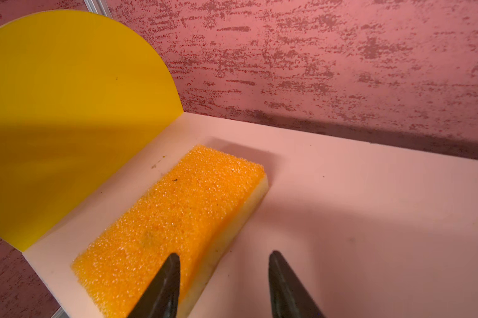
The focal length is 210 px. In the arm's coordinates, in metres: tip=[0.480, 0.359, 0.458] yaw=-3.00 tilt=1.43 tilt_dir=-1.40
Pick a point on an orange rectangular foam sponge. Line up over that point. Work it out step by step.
Orange rectangular foam sponge: pixel (188, 217)
Where the gripper would land: (231, 297)
Offset right in the image ≈ -0.021 m
Offset up in the image ≈ 0.035 m
Image right, in the arm's axes = (cos(yaw), sin(yaw)) = (cos(-3.00), sin(-3.00)) = (-0.990, -0.141)
Image up, in the arm's axes = (-sin(yaw), cos(yaw)) = (0.141, -0.990)
Move = offset right · image right + offset up · image up = -0.021 · (-0.990, -0.141) + 0.035 · (0.141, -0.990) = (0.026, -0.032) m
New position = tip + move = (0.480, 0.359) + (0.026, -0.032) = (0.506, 0.327) m
Length of the move = √(0.026² + (-0.032)²) = 0.041 m
Lined up already (within 0.02 m)? 0.041 ≥ 0.02, so no
